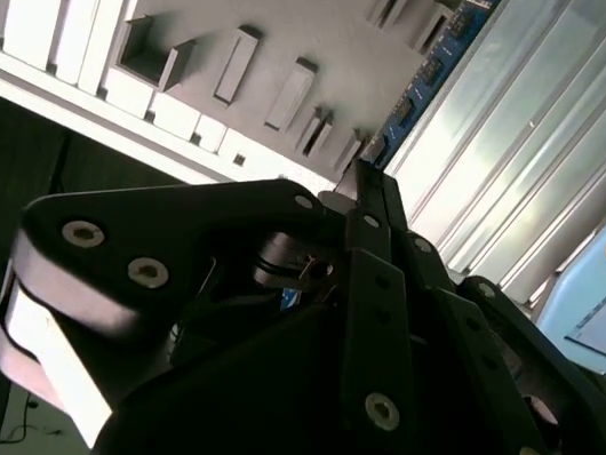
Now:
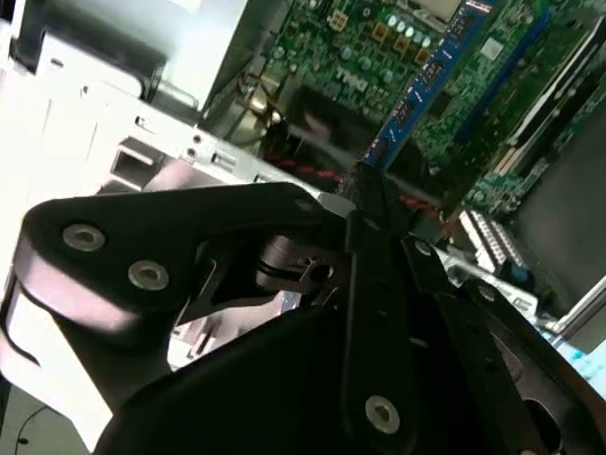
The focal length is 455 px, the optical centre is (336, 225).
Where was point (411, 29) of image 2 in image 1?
out of view
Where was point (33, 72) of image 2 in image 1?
out of view
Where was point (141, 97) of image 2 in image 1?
out of view
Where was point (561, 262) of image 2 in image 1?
out of view
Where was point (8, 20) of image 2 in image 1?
out of view
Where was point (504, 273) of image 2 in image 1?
out of view
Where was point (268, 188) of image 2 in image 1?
on the gripper
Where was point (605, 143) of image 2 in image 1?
out of view
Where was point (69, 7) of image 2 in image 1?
out of view
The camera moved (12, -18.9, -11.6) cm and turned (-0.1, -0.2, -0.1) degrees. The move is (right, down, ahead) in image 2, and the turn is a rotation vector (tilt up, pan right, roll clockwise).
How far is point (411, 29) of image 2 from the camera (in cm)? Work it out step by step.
Same point in image 1: out of view, so can't triangulate
Estimated depth: about 32.3 cm
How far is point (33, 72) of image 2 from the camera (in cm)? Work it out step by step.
Same point in image 1: out of view, so can't triangulate
Estimated depth: about 19.7 cm
